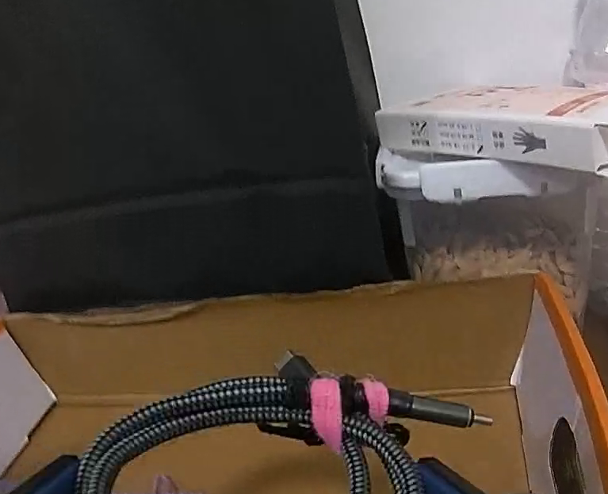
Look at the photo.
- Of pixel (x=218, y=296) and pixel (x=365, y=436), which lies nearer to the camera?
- pixel (x=365, y=436)
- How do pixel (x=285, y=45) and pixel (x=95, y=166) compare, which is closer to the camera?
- pixel (x=285, y=45)
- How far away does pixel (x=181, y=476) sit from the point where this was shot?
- about 285 millimeters
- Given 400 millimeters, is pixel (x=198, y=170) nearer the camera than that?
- yes
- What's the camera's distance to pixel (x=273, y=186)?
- about 294 millimeters
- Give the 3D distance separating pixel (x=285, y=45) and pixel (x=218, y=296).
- about 143 millimeters
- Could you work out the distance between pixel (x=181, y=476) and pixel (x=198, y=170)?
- about 160 millimeters
